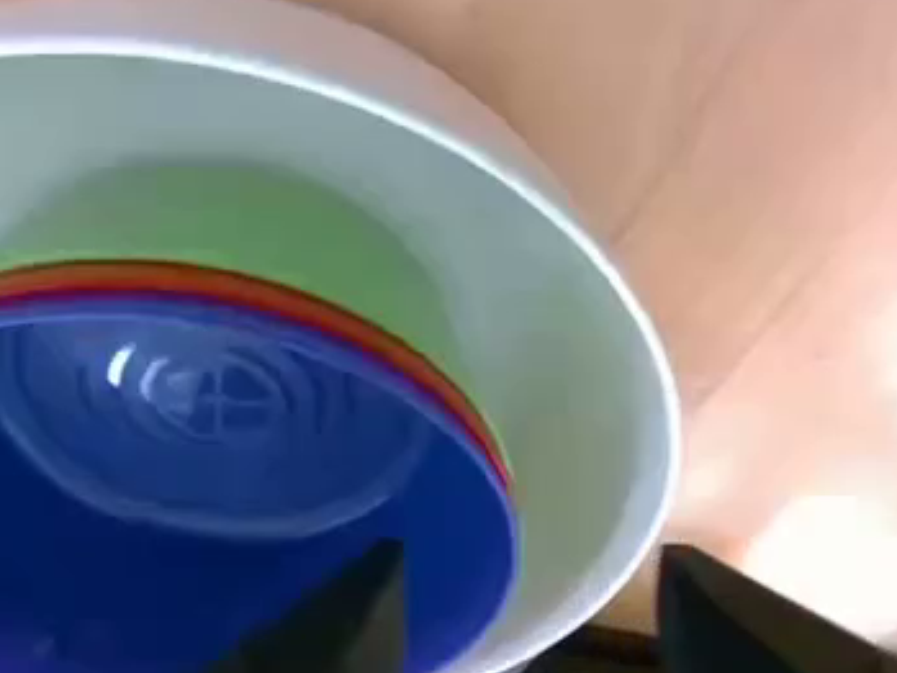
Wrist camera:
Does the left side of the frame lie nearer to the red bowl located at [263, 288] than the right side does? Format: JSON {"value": "yes"}
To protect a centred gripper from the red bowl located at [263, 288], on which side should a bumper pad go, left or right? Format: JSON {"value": "left"}
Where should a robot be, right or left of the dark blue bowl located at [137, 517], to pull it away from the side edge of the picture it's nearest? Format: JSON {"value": "right"}
